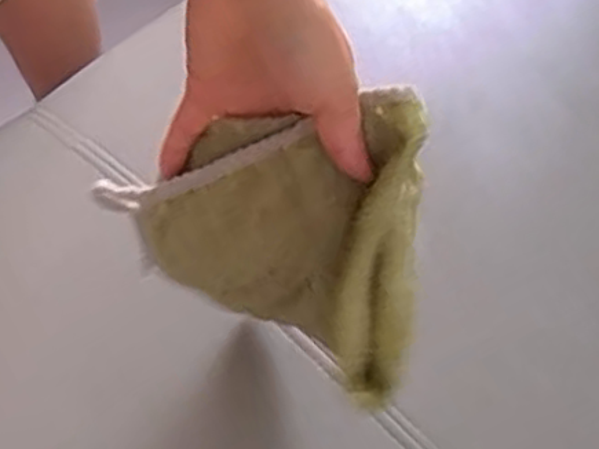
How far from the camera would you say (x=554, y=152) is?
24.87 inches

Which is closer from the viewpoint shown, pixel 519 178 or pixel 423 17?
pixel 519 178

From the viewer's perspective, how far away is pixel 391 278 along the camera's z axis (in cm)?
40.3

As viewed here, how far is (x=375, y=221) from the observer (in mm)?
398

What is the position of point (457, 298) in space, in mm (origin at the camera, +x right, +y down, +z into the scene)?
(105, 49, 562)

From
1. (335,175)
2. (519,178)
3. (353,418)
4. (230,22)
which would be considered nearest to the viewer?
(230,22)

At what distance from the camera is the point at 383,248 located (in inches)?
15.80

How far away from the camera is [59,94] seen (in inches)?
31.65

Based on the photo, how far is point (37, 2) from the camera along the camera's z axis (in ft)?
2.44

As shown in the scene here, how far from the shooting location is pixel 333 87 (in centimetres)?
36.6

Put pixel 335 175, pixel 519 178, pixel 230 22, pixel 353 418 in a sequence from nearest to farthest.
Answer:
pixel 230 22 < pixel 335 175 < pixel 353 418 < pixel 519 178

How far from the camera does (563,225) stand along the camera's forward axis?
597 millimetres

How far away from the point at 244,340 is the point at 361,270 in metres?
0.16

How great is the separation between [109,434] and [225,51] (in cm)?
25.5

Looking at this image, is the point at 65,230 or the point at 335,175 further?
the point at 65,230

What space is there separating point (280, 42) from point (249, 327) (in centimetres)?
22.9

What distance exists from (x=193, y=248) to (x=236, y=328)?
0.358 ft

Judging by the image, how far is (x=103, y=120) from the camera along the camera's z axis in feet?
2.67

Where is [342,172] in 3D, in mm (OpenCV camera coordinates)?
(20, -25, 403)

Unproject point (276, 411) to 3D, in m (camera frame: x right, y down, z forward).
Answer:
(-0.015, 0.117, 0.533)

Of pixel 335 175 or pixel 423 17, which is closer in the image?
pixel 335 175

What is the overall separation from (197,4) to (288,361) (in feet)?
0.81

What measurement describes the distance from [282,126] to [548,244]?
0.879 ft
